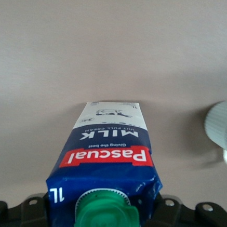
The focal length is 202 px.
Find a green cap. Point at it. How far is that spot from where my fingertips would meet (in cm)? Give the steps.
Where the fingertips would meet: pixel (105, 190), depth ≈ 16.4 cm
Green cap: pixel (106, 216), depth ≈ 10.6 cm
Forward = object depth − fingertip depth = 10.6 − 16.4 = -5.8 cm
Right of the fingertips ≈ 0.4 cm
Down from the fingertips ≈ -0.8 cm
Distance = √(forward² + right² + down²) = √((-5.8)² + 0.4² + (-0.8)²) = 5.9 cm
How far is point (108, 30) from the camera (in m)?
0.300
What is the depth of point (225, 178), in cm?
36.2
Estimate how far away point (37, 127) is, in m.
0.322
